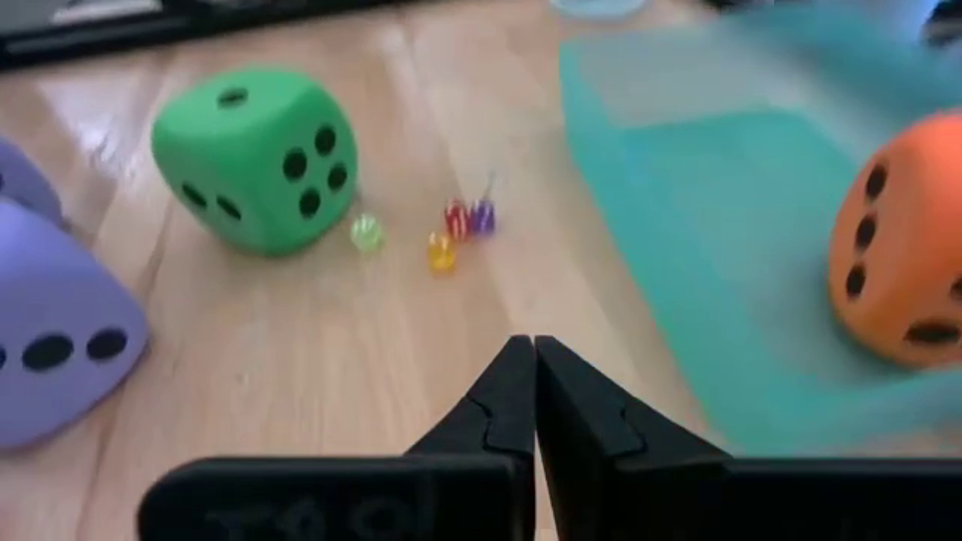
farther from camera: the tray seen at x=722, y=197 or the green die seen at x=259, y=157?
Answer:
The tray.
